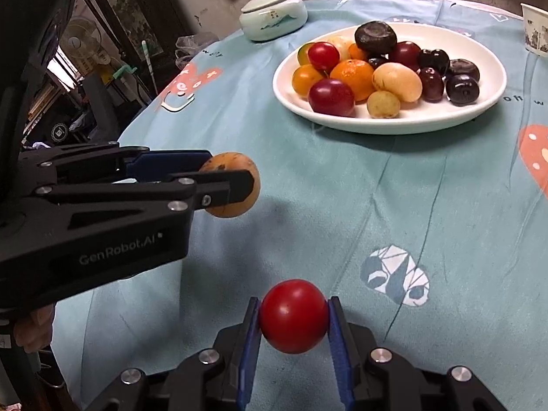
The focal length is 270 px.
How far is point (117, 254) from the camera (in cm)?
6.4
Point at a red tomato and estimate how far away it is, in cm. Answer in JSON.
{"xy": [322, 54], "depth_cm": 21.4}
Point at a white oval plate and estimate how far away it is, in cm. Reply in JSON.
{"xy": [441, 39], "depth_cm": 23.5}
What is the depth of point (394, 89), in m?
0.19
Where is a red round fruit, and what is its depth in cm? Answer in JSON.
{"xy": [293, 315], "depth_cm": 10.3}
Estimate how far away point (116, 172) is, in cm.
12.5
